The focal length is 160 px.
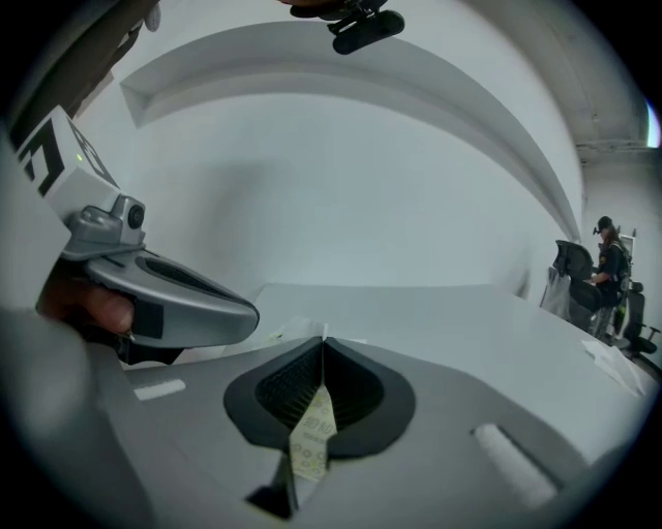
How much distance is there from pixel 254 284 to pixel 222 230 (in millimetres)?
186

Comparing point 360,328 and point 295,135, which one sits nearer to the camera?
point 360,328

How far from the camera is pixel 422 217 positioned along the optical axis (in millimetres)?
442

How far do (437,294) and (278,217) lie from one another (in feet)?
1.74

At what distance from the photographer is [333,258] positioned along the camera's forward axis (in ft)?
1.46

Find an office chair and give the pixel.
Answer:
(569, 272)

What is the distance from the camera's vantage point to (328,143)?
368mm

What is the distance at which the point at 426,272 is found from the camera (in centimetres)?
48.6

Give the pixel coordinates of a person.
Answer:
[604, 252]

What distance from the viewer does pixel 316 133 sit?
1.176ft

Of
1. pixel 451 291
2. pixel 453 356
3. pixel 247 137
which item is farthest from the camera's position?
pixel 451 291

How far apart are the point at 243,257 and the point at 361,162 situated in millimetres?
434

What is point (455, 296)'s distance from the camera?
431 mm

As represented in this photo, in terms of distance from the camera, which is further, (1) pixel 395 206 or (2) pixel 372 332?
(1) pixel 395 206

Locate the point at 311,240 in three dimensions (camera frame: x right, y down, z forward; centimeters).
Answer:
(-5.4, -6.5, 42.7)

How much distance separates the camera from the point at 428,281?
1.626 ft

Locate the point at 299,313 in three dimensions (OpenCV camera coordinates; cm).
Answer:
(-6.9, 10.9, 32.7)

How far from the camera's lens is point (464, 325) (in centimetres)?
29.3

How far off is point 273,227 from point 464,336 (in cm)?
54.5
